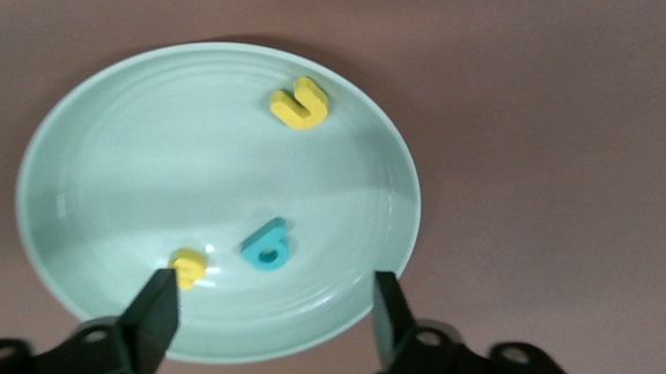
<question>how much up/down does the arm need to go, in the tool frame, to face the pale mint-green plate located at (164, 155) straight on
Use millimetres. Answer in a sentence.</question>
<answer>It's 38 millimeters up.</answer>
<question>After a 140 millimeters push forward along its pointing axis, is the end effector still shy of the pale mint-green plate?</question>
<answer>No.</answer>
<question>hmm, the pale mint-green plate... left of my hand or right? Tell me briefly.</question>
<answer>Left!</answer>
